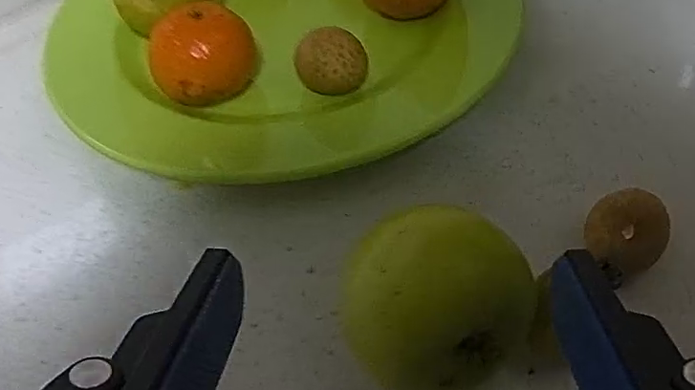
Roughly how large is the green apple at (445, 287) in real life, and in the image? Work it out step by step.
Real size: about 4.7 cm
Edges: (359, 359), (507, 236)
Size in pixels = sqrt((507 - 359)^2 + (359 - 236)^2) = 192 px
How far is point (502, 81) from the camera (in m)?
0.24
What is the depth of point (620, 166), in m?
0.21
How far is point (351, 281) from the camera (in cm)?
13.8
